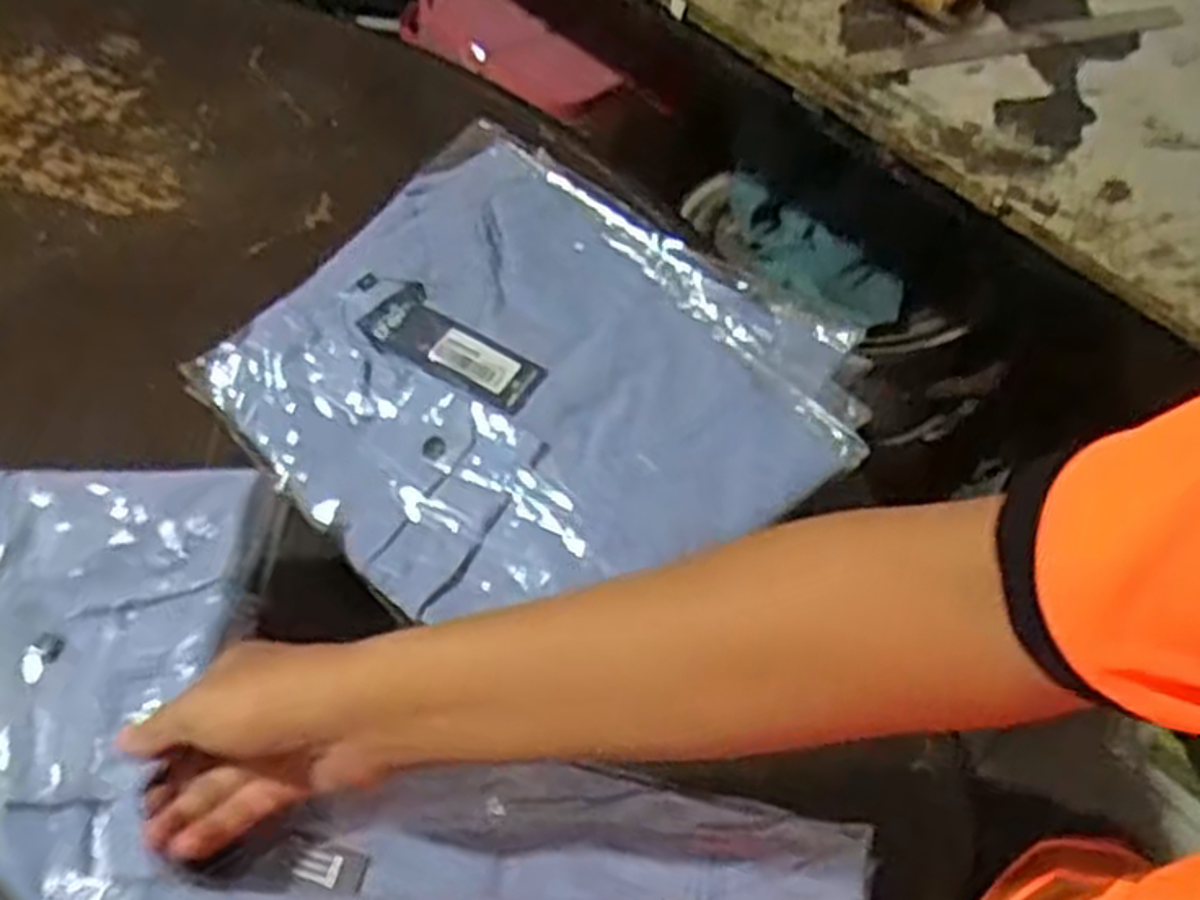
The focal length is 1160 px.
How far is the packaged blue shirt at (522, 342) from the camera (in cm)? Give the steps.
Opposite edges: (404, 619), (786, 302)
Real size: about 30.4 cm
Size in pixels = sqrt((786 - 404)^2 + (619 - 302)^2) = 496 px
Depth = focal length * real size / size in pixels = 1160 * 30.4 / 496 = 71.1 cm
